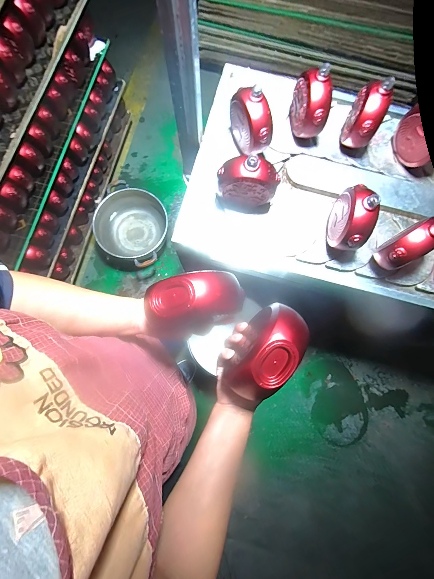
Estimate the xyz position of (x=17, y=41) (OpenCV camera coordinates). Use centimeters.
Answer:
(-53.8, -66.8, 70.2)

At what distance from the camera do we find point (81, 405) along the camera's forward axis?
0.227 meters

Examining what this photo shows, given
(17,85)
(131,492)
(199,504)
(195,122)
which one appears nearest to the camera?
(131,492)

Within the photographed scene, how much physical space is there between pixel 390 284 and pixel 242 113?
0.528 metres

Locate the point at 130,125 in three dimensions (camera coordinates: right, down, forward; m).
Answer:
(-0.449, -0.859, 1.359)

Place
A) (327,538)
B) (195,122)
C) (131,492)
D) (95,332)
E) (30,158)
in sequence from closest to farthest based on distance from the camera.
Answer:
(131,492) < (95,332) < (195,122) < (30,158) < (327,538)

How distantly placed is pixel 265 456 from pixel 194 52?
54.04 inches

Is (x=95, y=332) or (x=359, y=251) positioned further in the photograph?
(x=359, y=251)

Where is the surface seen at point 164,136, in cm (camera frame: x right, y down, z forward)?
(-27.6, -80.9, 137.7)

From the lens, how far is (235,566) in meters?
1.093

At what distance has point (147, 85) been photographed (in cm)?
139.5

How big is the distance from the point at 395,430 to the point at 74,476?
1449mm

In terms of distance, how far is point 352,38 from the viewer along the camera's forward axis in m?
1.146

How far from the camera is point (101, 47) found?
0.967 metres

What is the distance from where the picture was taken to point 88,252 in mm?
1280

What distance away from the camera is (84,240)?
3.989 ft

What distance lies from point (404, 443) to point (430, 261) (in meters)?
0.954

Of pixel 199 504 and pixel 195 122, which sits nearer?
pixel 199 504

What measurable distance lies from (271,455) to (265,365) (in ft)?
3.526

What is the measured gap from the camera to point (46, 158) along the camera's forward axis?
0.882 meters

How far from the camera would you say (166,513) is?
1.004ft

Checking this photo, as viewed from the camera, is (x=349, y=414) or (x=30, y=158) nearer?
(x=30, y=158)

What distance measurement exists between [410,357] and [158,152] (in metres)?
1.548
